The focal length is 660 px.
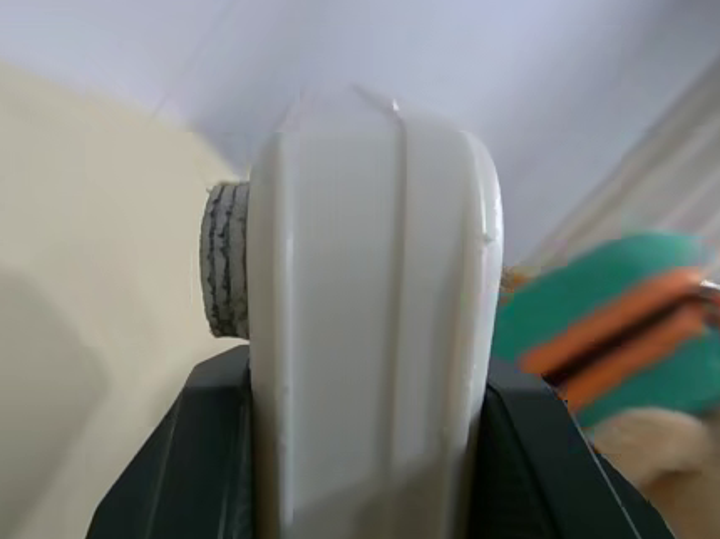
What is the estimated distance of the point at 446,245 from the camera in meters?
0.07

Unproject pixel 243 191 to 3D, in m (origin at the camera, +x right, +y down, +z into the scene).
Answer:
(-0.014, -0.010, 0.081)

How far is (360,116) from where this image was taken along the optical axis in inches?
2.97

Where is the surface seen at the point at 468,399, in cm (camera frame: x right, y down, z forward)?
(1.2, 1.4, 7.3)

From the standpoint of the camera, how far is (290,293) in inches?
2.76

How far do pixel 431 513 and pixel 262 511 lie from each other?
0.064 feet

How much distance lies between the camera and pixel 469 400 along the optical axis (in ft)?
0.24

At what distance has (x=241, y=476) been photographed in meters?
0.07

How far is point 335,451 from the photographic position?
0.07m

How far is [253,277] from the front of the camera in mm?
72

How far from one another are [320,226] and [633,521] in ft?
0.14

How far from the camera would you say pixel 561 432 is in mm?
70

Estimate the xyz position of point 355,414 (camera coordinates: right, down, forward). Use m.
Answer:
(0.000, 0.016, 0.071)

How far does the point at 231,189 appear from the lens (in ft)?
0.27

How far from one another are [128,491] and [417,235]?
39mm

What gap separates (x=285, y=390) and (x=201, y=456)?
0.038 ft
